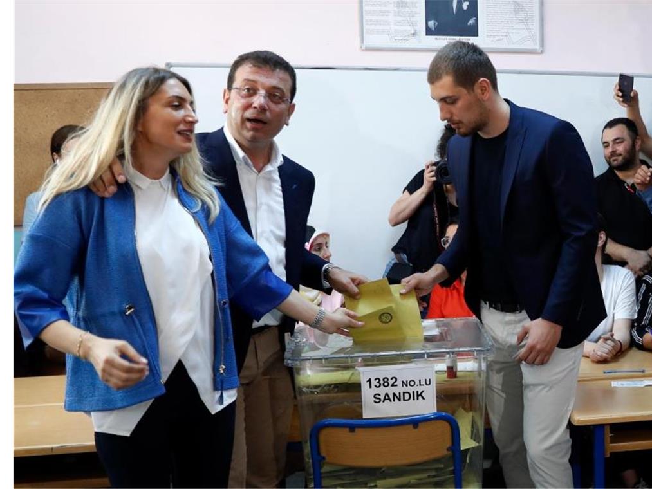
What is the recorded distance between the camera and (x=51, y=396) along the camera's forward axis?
2.11 metres

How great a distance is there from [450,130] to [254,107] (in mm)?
1447

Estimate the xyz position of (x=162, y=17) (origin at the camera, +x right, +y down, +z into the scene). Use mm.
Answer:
(-753, -1046, 2730)

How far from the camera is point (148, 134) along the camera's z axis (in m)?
1.24

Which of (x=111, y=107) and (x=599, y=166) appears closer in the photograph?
(x=111, y=107)

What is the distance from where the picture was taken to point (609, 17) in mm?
2948

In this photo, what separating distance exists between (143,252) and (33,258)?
20cm

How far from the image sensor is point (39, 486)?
1.75 m

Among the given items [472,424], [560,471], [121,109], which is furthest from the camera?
[560,471]

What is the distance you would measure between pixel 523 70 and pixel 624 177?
0.78m

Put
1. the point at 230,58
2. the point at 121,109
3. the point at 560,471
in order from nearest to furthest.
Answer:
1. the point at 121,109
2. the point at 560,471
3. the point at 230,58

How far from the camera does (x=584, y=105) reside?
2.99m

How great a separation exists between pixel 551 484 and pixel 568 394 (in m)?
0.29

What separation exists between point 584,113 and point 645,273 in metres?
0.87

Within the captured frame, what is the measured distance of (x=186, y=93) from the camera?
1.29 m

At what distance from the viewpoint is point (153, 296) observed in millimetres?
1198

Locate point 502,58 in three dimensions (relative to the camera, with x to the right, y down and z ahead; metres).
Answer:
(0.88, -0.92, 2.91)

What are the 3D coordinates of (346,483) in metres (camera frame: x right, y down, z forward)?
(0.05, 0.59, 1.46)

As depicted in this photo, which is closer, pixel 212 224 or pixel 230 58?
pixel 212 224

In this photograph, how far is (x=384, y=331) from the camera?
5.13 feet

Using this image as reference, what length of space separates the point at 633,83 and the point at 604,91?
15 centimetres

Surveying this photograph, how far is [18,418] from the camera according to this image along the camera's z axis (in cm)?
188

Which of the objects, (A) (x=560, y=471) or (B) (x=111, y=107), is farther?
(A) (x=560, y=471)
